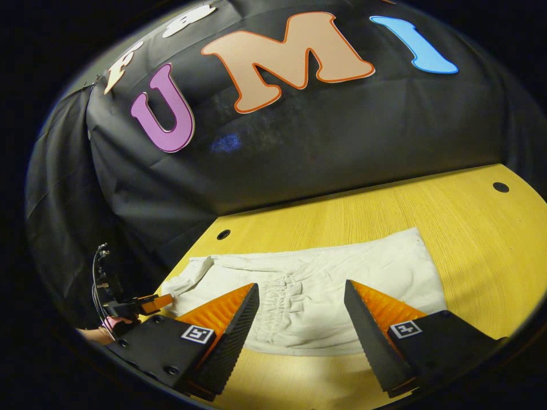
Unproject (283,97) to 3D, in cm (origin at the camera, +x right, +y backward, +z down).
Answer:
(1.4, -36.6, -28.9)

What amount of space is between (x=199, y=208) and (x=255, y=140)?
0.389 metres

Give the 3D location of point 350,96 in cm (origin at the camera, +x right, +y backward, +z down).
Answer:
(16.8, -32.8, -29.0)

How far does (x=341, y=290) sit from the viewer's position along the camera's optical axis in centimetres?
22.8

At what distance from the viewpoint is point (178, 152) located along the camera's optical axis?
0.506 meters

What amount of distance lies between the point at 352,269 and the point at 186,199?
0.626m

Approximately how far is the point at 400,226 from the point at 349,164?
8.90 inches

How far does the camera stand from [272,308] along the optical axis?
24.5 centimetres

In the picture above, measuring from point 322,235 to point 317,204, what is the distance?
0.153 m

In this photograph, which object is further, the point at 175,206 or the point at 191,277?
the point at 175,206

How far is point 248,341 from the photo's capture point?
0.661 feet

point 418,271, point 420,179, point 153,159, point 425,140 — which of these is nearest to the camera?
point 418,271

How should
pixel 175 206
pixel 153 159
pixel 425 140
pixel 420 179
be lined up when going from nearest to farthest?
1. pixel 425 140
2. pixel 420 179
3. pixel 153 159
4. pixel 175 206

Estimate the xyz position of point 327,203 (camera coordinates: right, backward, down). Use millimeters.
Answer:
(156, -512, -5)

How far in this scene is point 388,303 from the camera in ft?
0.292

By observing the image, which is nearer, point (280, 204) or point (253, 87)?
point (253, 87)

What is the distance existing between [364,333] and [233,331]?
0.080 meters

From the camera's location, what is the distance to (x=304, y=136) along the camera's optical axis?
422 mm

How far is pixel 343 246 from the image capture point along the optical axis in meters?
0.322

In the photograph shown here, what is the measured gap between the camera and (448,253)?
7.50 inches

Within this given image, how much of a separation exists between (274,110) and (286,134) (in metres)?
0.077

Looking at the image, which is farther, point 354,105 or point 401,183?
point 401,183

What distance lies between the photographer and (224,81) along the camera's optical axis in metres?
0.351
